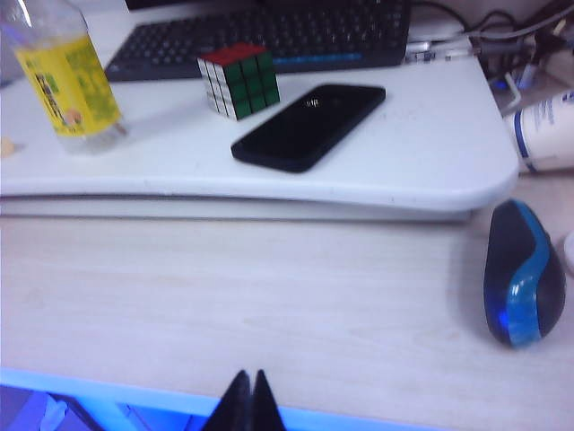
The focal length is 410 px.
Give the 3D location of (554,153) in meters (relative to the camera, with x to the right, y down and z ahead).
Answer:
(0.212, -0.049, 0.331)

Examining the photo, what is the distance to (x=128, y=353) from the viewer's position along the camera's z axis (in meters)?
0.283

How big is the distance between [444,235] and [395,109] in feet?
0.447

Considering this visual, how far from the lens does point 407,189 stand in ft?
0.950

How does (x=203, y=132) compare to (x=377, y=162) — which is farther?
(x=203, y=132)

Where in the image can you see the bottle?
[67, 81]

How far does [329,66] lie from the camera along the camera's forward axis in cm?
50.2

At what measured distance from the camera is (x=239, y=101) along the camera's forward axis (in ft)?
1.386

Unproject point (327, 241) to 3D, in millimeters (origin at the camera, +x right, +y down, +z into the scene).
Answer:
(30, 23, 343)

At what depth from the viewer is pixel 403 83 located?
43.7 centimetres

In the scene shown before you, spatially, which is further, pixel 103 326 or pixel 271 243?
pixel 271 243

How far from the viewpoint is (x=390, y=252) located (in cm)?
32.0

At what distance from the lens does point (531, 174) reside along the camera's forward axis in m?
0.369

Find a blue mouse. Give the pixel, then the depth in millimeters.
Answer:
[523,274], 218 millimeters

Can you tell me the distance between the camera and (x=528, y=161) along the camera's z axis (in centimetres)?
34.9

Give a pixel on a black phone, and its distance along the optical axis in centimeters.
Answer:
(309, 126), 36.9 centimeters

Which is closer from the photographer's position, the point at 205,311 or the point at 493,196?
the point at 493,196

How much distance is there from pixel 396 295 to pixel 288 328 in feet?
0.259

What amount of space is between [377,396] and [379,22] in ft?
1.481

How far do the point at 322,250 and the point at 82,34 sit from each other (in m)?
0.292
